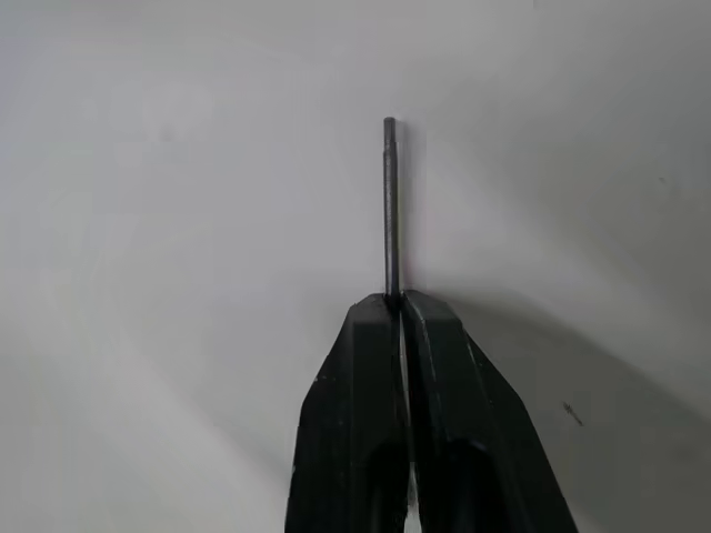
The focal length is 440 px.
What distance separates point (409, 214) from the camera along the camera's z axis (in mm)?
109

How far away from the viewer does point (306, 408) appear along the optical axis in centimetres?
6.6

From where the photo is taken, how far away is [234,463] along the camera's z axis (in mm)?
135

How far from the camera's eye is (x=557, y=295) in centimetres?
10.1

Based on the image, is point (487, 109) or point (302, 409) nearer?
point (302, 409)

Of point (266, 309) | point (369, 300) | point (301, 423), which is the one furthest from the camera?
point (266, 309)

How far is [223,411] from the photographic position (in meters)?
0.135

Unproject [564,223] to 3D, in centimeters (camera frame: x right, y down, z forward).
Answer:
(4.9, -1.0, 10.0)

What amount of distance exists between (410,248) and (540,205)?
3.2cm

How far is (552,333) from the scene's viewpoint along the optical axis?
0.334 feet

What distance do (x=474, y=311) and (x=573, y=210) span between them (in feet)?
0.106

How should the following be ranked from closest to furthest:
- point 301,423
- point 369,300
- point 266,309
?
1. point 301,423
2. point 369,300
3. point 266,309

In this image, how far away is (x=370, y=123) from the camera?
0.359 ft

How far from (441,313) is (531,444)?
0.027 metres

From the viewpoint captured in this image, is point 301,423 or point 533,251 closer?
point 301,423

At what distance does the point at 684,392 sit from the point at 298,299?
0.093 metres

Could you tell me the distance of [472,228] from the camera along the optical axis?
0.347ft

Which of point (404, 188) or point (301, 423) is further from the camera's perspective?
point (404, 188)

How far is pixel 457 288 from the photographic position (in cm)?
10.8

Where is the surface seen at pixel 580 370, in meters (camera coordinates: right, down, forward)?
(0.053, 0.024, 0.100)

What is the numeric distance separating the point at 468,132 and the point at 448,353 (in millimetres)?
58

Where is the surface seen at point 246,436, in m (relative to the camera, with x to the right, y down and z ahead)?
(-0.032, 0.052, 0.133)

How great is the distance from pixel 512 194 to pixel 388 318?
46 mm
